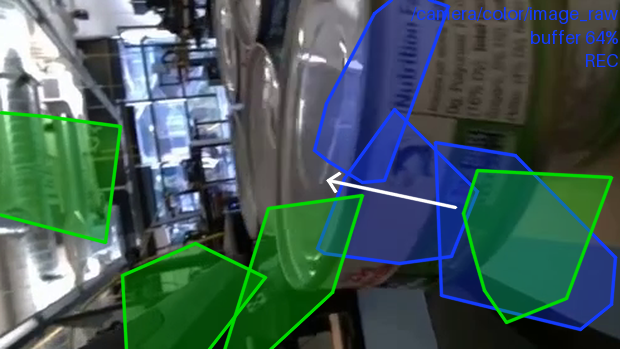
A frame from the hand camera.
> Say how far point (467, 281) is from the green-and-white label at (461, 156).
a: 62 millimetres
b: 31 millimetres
b
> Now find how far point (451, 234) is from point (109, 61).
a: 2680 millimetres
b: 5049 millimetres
b
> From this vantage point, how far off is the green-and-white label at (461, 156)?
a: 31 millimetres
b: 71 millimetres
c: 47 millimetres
b
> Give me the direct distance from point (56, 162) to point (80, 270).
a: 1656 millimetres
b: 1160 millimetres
b
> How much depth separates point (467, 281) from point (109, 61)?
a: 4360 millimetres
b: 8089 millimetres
a
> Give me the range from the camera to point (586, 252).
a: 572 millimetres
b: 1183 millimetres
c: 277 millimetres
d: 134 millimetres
c
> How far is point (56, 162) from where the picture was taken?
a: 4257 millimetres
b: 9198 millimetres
a
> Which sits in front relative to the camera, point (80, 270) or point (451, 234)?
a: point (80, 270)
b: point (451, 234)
b
